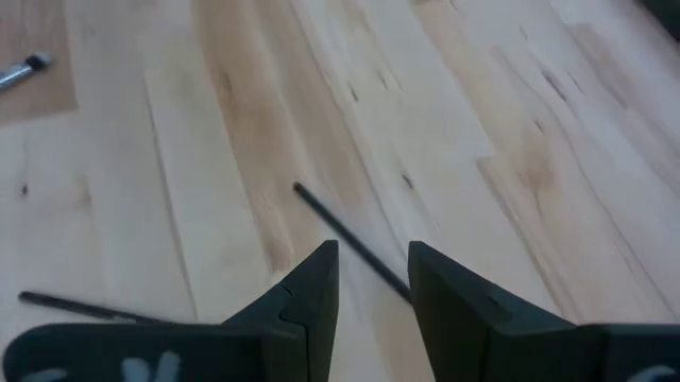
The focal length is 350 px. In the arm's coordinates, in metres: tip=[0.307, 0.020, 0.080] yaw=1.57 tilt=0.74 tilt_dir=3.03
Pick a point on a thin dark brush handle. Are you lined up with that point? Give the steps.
Thin dark brush handle: at (386, 274)
Going straight down, the gripper lands at: (341, 286)
Gap right in the picture ≈ 0.026 m
Gap up in the picture ≈ 0.007 m
Picture right, in the arm's axes = (cos(yaw), sin(yaw)) = (cos(1.57), sin(1.57)) = (0.001, 1.000)
Picture up, in the arm's axes = (-sin(yaw), cos(yaw)) = (-1.000, 0.001)
Move = gap right * picture right + gap up * picture up = 0.026 * (0.001, 1.000) + 0.007 * (-1.000, 0.001) = (-0.007, 0.026) m
New position = tip + move = (0.307, 0.020) + (-0.007, 0.026) = (0.300, 0.046) m
Length of the move = sqrt((-0.007)^2 + 0.026^2) = 0.027 m
Lined up (within 0.02 m)? 0.027 >= 0.02, so no
